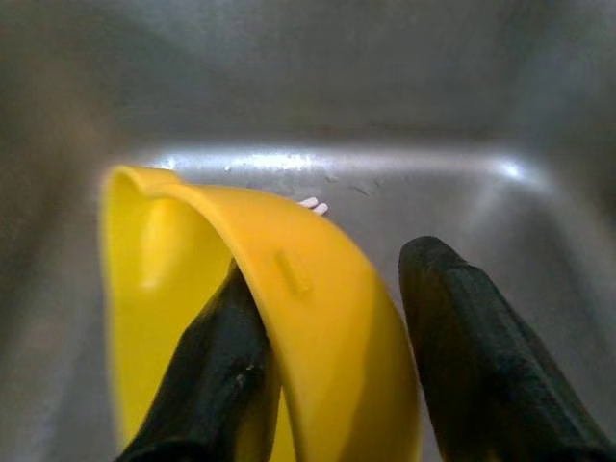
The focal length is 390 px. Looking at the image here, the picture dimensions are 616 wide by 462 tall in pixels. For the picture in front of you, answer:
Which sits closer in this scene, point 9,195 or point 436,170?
point 9,195

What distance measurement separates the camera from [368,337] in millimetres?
75

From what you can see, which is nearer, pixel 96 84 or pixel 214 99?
pixel 96 84

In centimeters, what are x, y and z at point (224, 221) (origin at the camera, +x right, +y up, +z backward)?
(-1.5, 0.0, -7.2)

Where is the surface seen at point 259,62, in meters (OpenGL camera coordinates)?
(-0.029, 0.101, -0.240)

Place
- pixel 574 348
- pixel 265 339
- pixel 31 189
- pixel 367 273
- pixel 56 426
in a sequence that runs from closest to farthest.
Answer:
pixel 265 339, pixel 367 273, pixel 56 426, pixel 31 189, pixel 574 348

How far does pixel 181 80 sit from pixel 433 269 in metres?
0.223

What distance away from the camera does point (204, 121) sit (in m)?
0.272

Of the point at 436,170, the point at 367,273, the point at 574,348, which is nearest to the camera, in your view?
the point at 367,273

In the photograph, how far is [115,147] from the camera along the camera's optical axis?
10.25 inches

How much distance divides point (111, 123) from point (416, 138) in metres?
0.215

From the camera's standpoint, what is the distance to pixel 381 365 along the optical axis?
0.075 m

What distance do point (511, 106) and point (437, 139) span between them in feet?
0.176

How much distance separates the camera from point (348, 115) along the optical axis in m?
0.276

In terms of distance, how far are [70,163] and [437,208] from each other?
0.259 meters

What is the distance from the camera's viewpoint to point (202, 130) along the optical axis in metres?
0.276

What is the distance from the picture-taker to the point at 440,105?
0.886ft

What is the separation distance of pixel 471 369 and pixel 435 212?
254mm

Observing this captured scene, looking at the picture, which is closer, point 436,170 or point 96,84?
point 96,84

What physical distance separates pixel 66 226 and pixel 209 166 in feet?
0.335

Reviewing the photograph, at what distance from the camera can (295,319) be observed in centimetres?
6.6

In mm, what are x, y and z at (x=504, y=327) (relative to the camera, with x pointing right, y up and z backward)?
(32, -17, -61)

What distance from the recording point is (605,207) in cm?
27.0
